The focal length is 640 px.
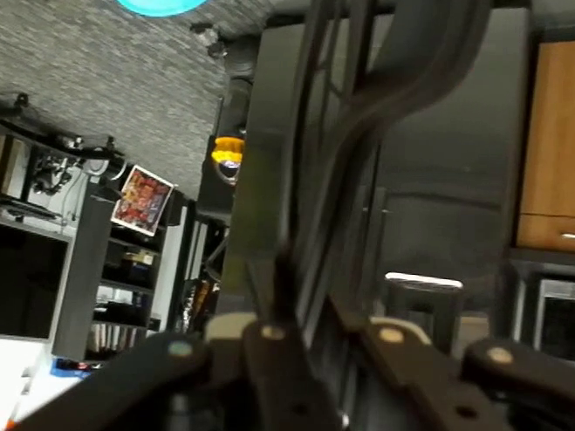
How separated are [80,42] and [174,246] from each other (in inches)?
86.98

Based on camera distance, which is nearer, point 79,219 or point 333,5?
point 333,5

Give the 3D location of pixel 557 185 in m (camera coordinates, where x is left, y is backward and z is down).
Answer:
(-0.750, -1.971, -0.083)

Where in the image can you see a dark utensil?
(373,99)

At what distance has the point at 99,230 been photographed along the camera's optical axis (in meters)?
4.392

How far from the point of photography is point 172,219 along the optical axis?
4.902m

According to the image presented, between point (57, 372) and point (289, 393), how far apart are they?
175.02 inches

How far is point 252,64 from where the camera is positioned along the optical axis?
2628mm

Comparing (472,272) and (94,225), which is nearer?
(472,272)

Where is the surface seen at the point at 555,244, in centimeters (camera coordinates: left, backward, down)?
(-73.4, -193.5, 8.4)

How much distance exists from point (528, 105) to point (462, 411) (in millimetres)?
2155

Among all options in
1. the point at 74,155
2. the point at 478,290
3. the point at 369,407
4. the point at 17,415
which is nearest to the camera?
the point at 369,407

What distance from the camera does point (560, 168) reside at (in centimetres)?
198.2

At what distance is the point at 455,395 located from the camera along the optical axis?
10.5 centimetres

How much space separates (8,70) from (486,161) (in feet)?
8.522

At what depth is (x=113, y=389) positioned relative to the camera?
10.1 centimetres

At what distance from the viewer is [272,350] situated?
0.393 ft

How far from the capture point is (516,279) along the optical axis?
2.145 m
